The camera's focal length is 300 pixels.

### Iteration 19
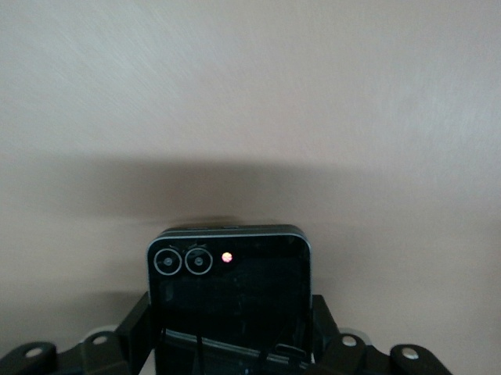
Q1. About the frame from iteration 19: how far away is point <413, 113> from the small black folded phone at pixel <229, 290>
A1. 13.8 centimetres

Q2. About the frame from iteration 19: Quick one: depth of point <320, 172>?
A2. 16.7 centimetres


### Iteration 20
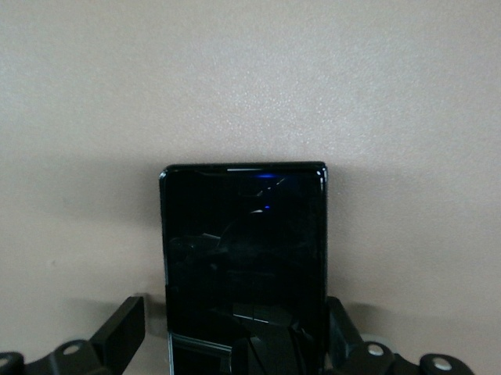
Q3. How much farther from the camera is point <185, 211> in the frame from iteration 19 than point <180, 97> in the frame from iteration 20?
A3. 2.5 centimetres

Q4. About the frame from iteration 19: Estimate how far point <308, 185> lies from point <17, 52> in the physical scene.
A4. 14.6 centimetres

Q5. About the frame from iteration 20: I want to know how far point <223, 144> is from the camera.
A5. 13.1 centimetres

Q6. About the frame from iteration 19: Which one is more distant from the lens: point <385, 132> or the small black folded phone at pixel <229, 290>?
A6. point <385, 132>

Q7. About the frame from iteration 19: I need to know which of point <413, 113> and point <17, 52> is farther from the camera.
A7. point <413, 113>

